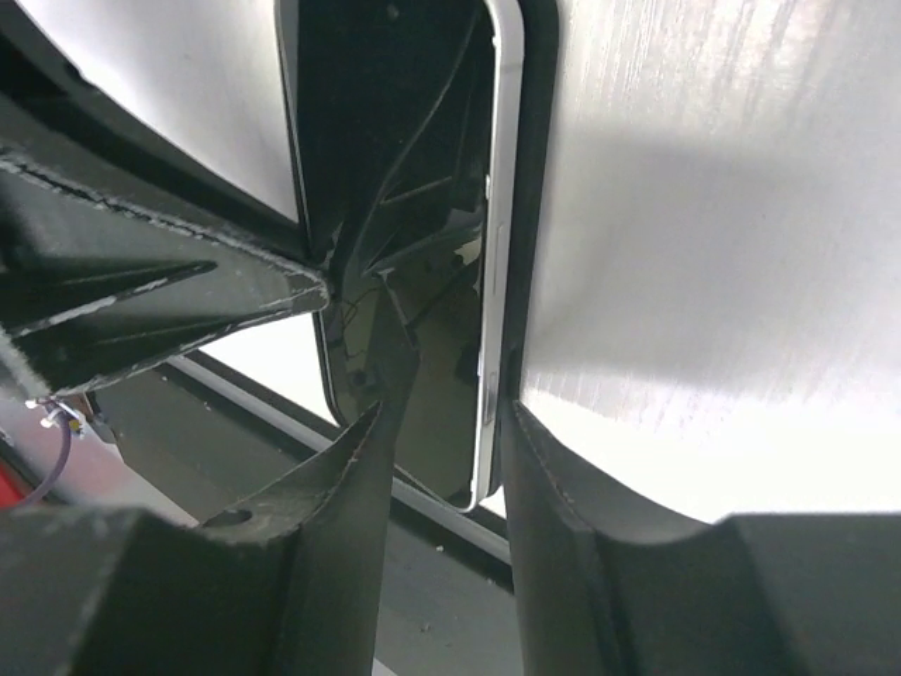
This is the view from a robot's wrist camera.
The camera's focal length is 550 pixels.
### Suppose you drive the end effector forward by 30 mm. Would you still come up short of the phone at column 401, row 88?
Yes.

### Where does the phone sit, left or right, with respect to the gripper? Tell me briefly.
My answer: left.

